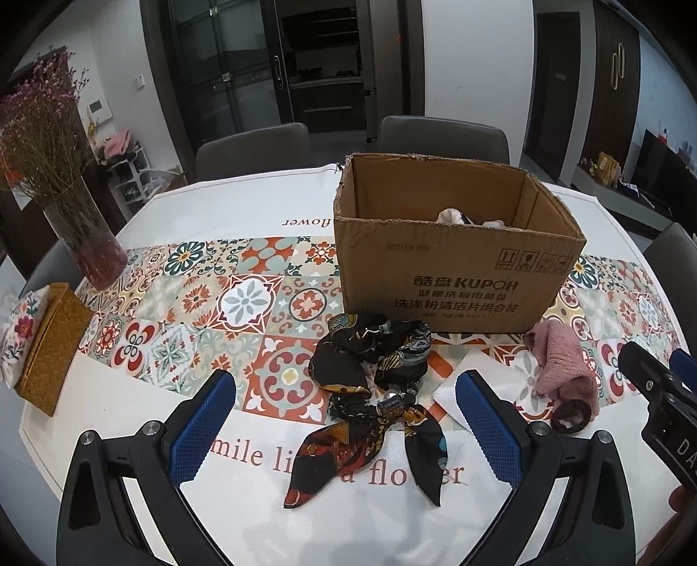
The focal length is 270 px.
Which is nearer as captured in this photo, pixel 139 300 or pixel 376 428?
pixel 376 428

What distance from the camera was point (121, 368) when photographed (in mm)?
297

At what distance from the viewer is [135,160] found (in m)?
1.255

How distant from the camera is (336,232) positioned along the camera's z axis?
0.678 ft

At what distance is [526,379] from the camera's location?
230mm

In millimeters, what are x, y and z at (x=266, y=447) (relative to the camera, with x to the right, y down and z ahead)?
(-80, 153, 232)

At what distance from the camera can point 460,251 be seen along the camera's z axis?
0.653ft

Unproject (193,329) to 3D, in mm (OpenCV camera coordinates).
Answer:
(-216, 47, 336)

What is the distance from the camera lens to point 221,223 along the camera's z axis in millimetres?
510

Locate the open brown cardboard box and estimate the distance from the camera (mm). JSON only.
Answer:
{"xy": [453, 283], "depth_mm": 229}

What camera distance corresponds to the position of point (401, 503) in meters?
0.188

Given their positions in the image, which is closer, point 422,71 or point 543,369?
point 543,369

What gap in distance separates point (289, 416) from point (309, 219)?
1.135 ft

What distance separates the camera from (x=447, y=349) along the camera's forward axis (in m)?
0.286

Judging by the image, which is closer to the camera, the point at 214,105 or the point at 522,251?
the point at 522,251

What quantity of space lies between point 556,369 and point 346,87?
3460mm

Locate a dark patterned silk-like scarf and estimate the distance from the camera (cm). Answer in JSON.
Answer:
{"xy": [370, 392], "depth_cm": 24.3}

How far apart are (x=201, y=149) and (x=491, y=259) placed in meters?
0.820

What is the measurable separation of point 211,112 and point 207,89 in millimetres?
183
